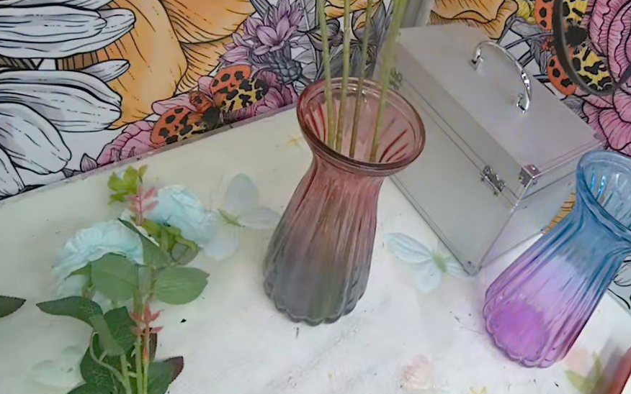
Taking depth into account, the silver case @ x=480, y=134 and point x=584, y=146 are 5.2 inches apart.
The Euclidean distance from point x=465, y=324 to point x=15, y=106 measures 18.6 inches.
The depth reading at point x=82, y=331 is 18.6 inches.
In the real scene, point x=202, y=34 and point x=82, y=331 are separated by 11.8 inches, point to point.
